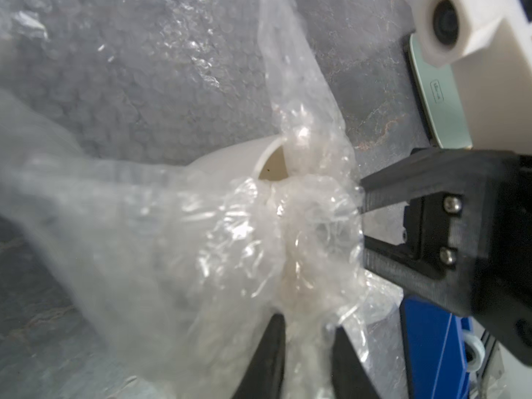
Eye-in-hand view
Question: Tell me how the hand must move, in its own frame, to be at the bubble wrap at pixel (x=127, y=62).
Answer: left by 10.5 cm / up by 8.1 cm / forward by 10.0 cm

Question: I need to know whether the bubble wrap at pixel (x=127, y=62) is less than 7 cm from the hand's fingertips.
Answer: no

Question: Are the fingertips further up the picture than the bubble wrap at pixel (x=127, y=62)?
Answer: no

